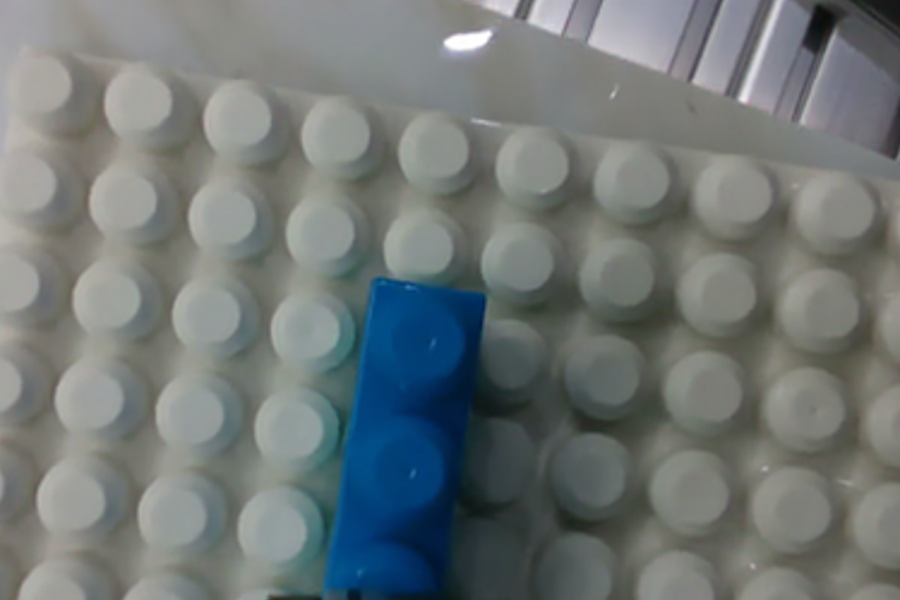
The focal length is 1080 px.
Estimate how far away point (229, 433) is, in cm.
34.2
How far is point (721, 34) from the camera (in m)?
0.389
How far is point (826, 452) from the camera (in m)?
0.347
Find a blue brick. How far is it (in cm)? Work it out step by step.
Position in the image: (404, 447)
Edges: (348, 433), (462, 450)
Size in the image = √((462 - 348)² + (450 - 433)²) = 115 px
Physical size ≈ 3.0 cm
Distance = focal length × physical size / size in the image = 1080 × 3.0 / 115 = 28.2 cm
